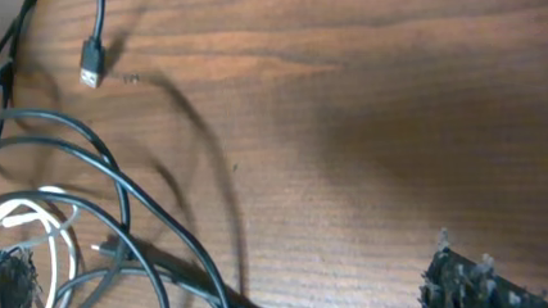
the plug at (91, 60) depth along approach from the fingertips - 0.200 m
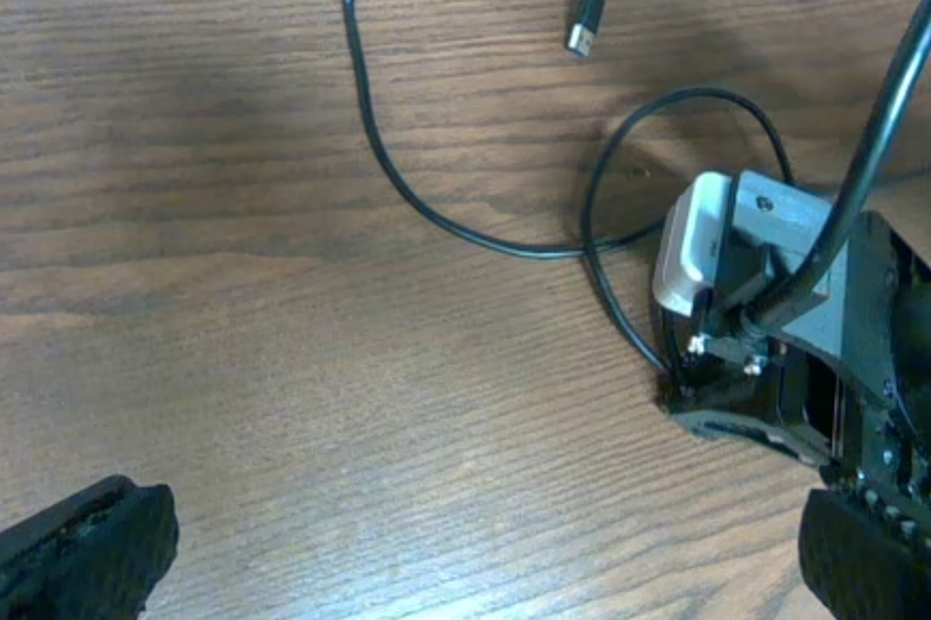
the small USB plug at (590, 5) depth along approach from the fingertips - 0.306 m
